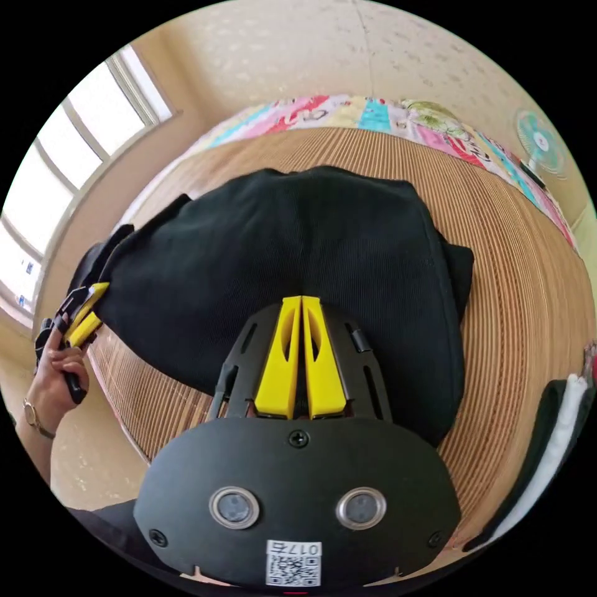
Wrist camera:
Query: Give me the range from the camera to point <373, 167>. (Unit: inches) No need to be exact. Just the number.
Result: 9
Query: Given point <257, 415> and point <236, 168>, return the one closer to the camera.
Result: point <257, 415>
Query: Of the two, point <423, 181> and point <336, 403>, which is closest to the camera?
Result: point <336, 403>
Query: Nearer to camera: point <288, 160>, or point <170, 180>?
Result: point <288, 160>
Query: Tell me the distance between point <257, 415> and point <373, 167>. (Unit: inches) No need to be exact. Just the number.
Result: 14
